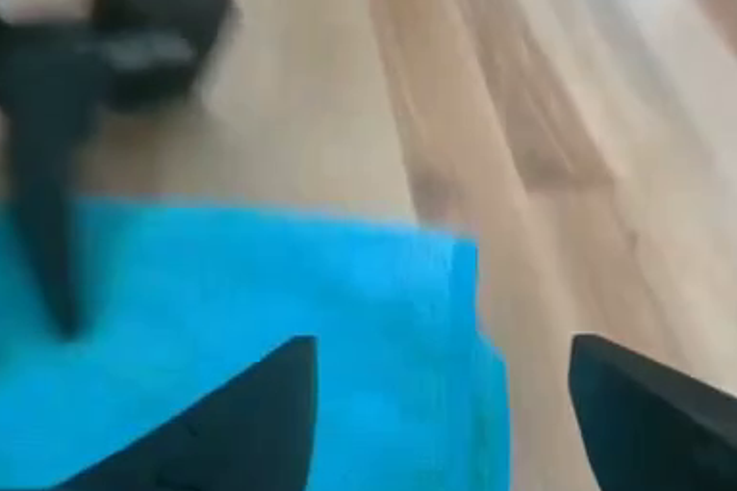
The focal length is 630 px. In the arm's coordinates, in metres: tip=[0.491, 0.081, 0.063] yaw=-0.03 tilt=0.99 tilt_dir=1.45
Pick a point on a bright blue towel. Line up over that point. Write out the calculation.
Bright blue towel: pixel (249, 343)
Going straight down, the gripper lands at: (388, 474)
Gap right in the picture ≈ -0.042 m
Gap up in the picture ≈ 0.036 m
Picture right, in the arm's axes = (cos(yaw), sin(yaw)) = (cos(-0.03), sin(-0.03)) = (1.000, -0.030)
Picture up, in the arm's axes = (-sin(yaw), cos(yaw)) = (0.030, 1.000)
Move = gap right × picture right + gap up × picture up = -0.042 × (1.000, -0.030) + 0.036 × (0.030, 1.000) = (-0.041, 0.037) m
Goal = tip + move = (0.491, 0.081) + (-0.041, 0.037) = (0.450, 0.118) m
Length of the move = √((-0.041)² + 0.037²) = 0.055 m
Lined up to begin with (within 0.02 m)? 0.055 ≥ 0.02, so no
